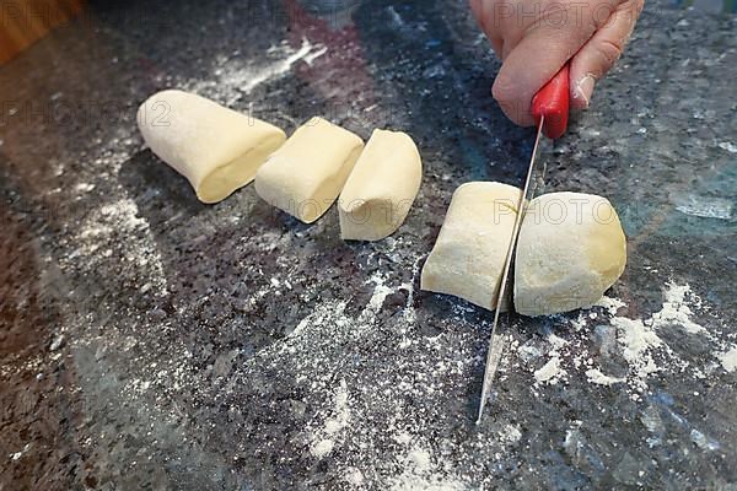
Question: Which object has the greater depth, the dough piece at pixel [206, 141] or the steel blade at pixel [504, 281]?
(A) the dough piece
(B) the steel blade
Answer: (A)

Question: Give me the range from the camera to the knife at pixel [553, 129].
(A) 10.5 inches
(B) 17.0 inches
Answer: (B)

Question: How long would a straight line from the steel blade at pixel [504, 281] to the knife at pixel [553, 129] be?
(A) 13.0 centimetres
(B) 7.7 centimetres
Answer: (B)

